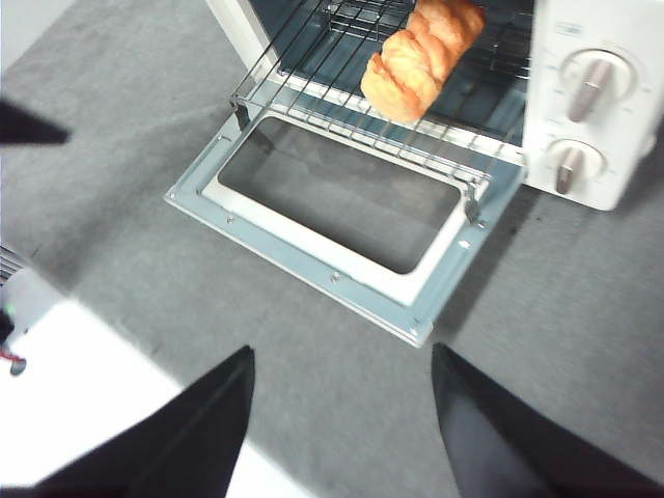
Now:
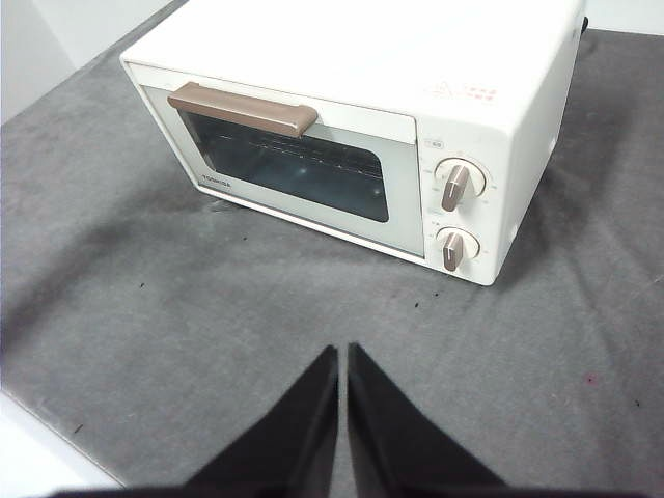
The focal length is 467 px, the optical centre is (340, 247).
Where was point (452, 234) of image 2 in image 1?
[571, 150]
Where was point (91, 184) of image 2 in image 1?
[147, 88]
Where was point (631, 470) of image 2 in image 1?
out of view
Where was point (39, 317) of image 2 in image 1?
[110, 235]
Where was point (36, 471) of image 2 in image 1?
[121, 389]
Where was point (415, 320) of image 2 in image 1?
[511, 248]
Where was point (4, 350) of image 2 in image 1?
[80, 267]
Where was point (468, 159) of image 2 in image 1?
[616, 51]
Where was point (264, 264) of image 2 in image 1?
[334, 180]
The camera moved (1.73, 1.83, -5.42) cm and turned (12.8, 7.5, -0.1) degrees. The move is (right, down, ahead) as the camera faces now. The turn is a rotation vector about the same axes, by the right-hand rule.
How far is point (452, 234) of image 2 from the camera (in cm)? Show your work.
In image 1: (571, 150)
Lens distortion: small
With the camera's turn undone = (571, 150) rotated by (-12.8, -7.5, 0.1) degrees = (495, 258)
Disparity in x = 495 - 452 = 43 px
Pixels from centre = 495 - 340 = 155 px
Depth = (focal length × move right - pixels from centre × move ahead) / disparity = (467 × 1.73 - 155 × (-5.42)) / 43 = (807.91 - (-840.1)) / 43 = 1648.01 / 43 = 38.3 cm
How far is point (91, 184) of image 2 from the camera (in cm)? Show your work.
In image 1: (147, 88)
Lens distortion: small
With the camera's turn undone = (147, 88) rotated by (-12.8, -7.5, 0.1) degrees = (83, 191)
Disparity in x = 83 - 91 = -8 px, too small to triangulate
Estimated depth ≈ 65.3 cm
